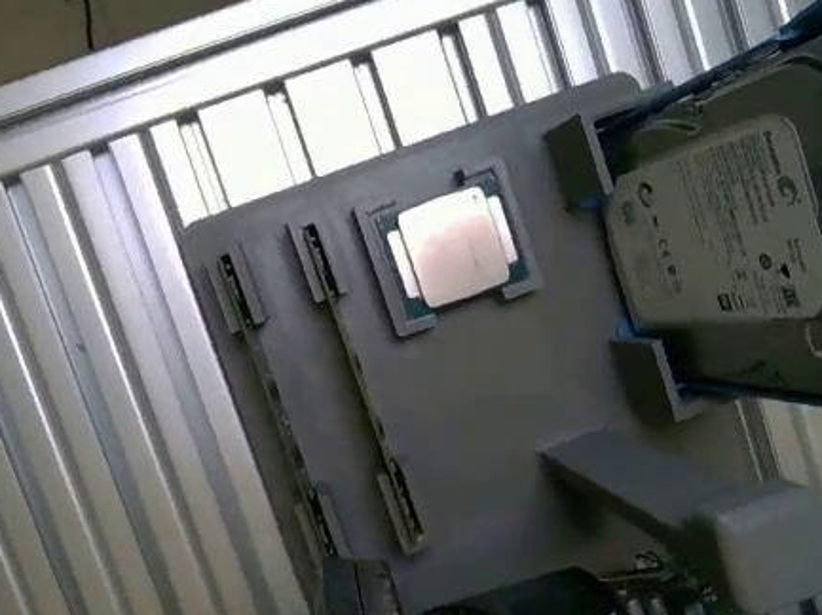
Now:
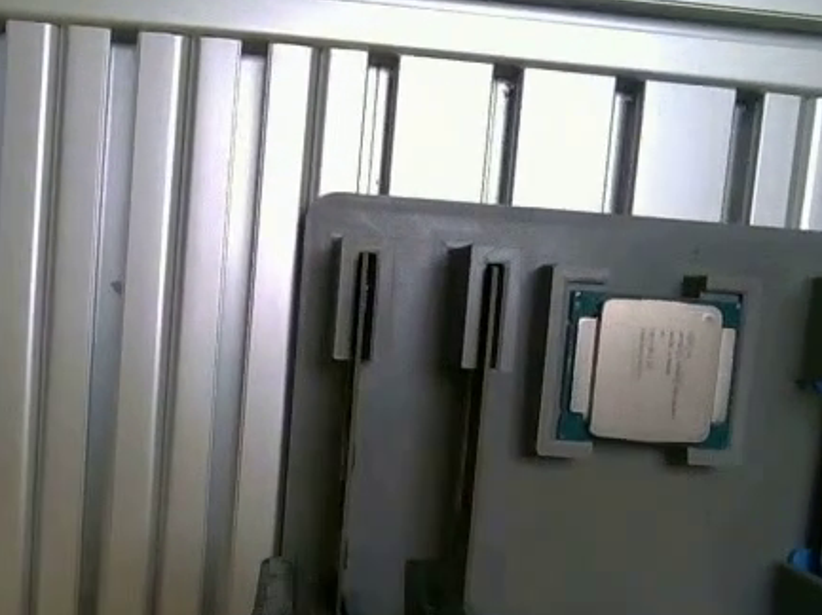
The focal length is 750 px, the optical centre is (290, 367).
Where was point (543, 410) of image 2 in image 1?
[391, 306]
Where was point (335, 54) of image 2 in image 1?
[153, 130]
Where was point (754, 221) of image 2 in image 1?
[490, 109]
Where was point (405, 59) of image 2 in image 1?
[201, 112]
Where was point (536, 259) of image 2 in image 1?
[346, 206]
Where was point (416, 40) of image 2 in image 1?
[198, 97]
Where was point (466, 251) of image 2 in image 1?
[288, 225]
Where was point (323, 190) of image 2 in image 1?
[186, 223]
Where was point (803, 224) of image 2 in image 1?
[525, 97]
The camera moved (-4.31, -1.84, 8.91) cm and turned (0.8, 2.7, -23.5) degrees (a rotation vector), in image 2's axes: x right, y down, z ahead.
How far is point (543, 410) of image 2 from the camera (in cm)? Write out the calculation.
In image 1: (391, 306)
Lens distortion: small
With the camera's turn undone = (391, 306) rotated by (-0.8, -2.7, 23.5) degrees = (370, 354)
Parallax in x = 370 - 543 = -173 px
Pixels from centre = 370 - 290 = 80 px
Depth = (focal length · move right - pixels from centre · move ahead) / parallax = (750 · (-4.31) - 80 · 8.91) / (-173) = (-3232.5 - 712.8) / (-173) = -3945.3 / (-173) = 22.8 cm
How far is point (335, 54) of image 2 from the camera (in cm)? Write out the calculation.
In image 1: (153, 130)
Lens distortion: small
With the camera's turn undone = (153, 130) rotated by (-0.8, -2.7, 23.5) degrees = (222, 98)
Parallax in x = 222 - 335 = -113 px
Pixels from centre = 222 - 290 = -68 px
Depth = (focal length · move right - pixels from centre · move ahead) / parallax = (750 · (-4.31) - (-68) · 8.91) / (-113) = (-3232.5 - (-605.88)) / (-113) = -2626.62 / (-113) = 23.2 cm
